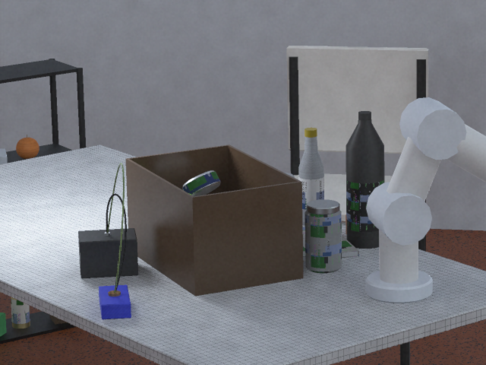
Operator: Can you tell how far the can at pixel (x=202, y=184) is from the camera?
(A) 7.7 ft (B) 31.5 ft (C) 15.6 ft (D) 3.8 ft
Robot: C
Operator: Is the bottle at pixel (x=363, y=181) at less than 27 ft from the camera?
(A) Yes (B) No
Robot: A
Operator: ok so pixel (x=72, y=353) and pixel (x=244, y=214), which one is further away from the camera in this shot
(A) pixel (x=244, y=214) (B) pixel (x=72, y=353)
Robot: B
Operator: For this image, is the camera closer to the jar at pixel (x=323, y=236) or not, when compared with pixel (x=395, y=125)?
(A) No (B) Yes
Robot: B
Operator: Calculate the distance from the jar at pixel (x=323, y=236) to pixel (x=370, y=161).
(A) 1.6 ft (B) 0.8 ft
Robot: B
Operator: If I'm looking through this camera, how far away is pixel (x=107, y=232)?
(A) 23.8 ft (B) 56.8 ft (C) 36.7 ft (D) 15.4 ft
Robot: D
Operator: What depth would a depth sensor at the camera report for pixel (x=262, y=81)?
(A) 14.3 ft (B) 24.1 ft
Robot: B
